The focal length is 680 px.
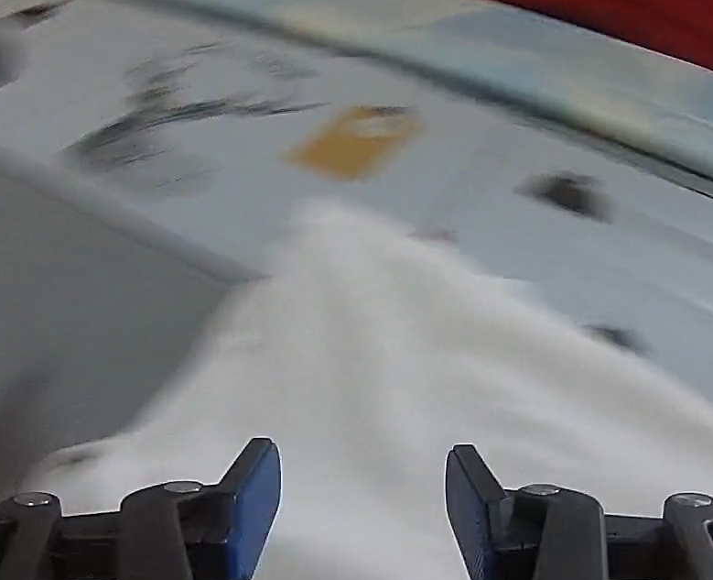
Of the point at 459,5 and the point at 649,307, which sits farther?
the point at 459,5

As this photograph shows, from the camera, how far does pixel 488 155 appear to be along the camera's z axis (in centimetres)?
55.0

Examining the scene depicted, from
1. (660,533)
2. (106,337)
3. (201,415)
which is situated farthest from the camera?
(106,337)

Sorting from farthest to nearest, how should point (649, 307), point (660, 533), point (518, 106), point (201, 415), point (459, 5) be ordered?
point (459, 5) → point (518, 106) → point (649, 307) → point (201, 415) → point (660, 533)

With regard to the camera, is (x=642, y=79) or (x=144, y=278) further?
(x=642, y=79)

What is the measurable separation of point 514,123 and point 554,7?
32.2 cm

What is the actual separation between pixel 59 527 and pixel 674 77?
2.662 feet

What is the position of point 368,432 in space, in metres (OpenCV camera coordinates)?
(0.005, 0.066, 0.317)

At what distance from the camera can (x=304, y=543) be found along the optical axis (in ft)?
0.84

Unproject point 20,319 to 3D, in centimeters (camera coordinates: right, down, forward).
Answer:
(-19.3, 1.6, 36.1)

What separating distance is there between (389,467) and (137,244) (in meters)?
0.22

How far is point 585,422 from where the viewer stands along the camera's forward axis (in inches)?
13.45

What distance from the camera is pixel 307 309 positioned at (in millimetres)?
387

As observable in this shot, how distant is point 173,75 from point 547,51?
417mm

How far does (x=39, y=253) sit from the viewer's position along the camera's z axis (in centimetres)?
40.4

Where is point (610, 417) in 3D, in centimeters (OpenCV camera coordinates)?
(13.5, 6.8, 34.5)

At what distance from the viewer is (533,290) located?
43.1 centimetres

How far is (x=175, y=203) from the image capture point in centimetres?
45.6

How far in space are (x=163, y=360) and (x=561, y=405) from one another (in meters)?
0.21

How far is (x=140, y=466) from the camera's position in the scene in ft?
0.94

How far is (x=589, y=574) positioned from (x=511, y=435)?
26.1 cm

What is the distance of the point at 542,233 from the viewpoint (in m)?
0.48
